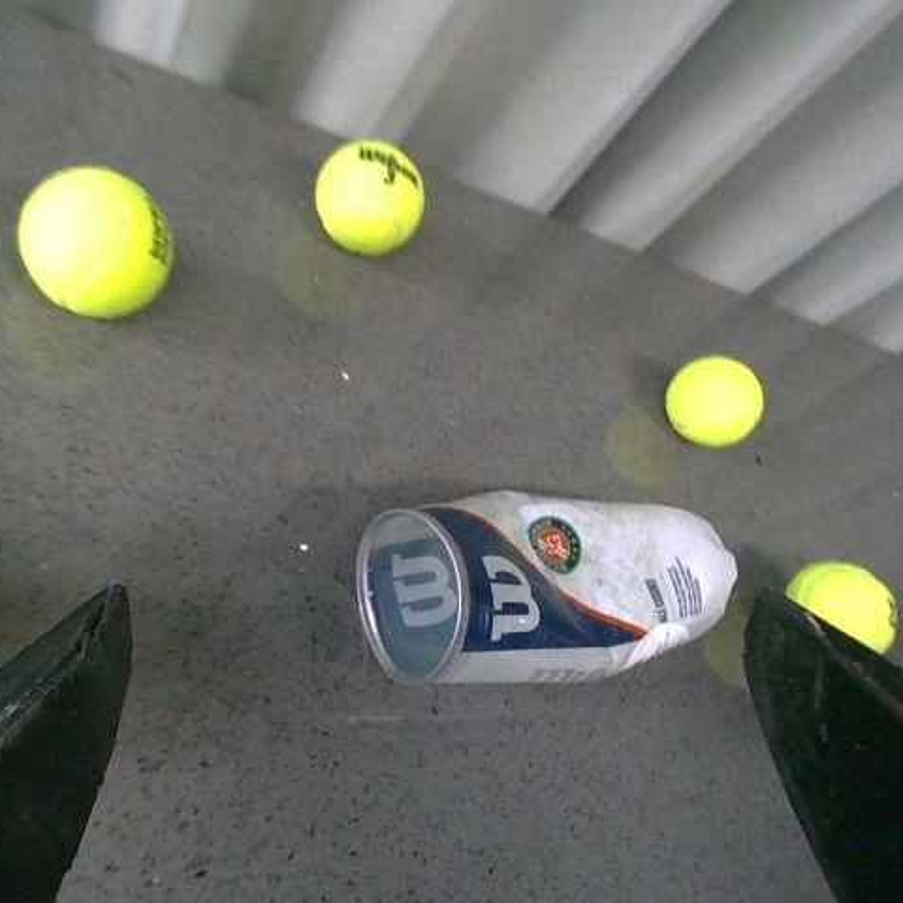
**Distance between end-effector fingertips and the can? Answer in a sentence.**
The fingertips are 21.8 cm from the can.

